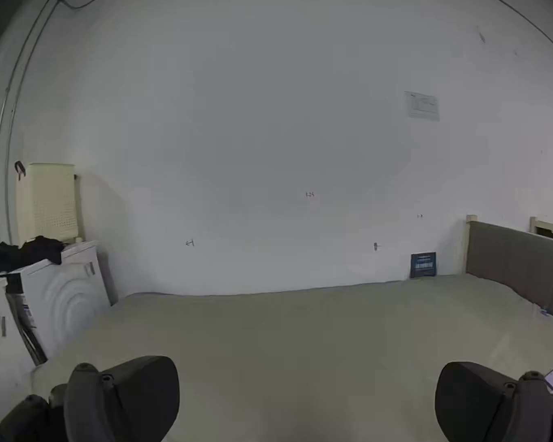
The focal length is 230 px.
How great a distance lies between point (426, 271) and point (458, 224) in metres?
0.355

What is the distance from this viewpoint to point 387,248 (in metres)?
1.125

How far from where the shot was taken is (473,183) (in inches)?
41.37

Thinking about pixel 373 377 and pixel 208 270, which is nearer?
pixel 373 377

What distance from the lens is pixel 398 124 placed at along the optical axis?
41.58 inches

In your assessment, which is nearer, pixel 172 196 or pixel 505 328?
pixel 505 328

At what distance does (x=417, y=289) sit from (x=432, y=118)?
966 millimetres

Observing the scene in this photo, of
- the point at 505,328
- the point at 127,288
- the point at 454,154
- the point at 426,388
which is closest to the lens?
the point at 426,388

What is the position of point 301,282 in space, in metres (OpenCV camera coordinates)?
(0.126, 0.322, 1.164)

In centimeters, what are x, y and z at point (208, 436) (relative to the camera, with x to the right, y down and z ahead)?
(-16.3, 42.8, 32.0)

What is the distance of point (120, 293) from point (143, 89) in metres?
1.246

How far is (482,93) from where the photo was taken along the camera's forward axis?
976mm

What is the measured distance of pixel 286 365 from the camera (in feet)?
1.789

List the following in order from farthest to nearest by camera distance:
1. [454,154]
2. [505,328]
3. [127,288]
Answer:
[127,288], [454,154], [505,328]

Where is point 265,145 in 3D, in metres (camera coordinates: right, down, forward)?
(-0.058, -0.372, 1.110)

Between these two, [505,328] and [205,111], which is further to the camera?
[205,111]

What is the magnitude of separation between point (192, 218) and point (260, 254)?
1.323 feet

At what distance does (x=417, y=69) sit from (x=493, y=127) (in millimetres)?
670

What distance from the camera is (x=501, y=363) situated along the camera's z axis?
32.9cm

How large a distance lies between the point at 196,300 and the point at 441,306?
1.103 meters

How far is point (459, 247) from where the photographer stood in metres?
1.082

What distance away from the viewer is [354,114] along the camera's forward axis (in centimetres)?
106.8

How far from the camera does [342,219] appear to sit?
3.687 feet
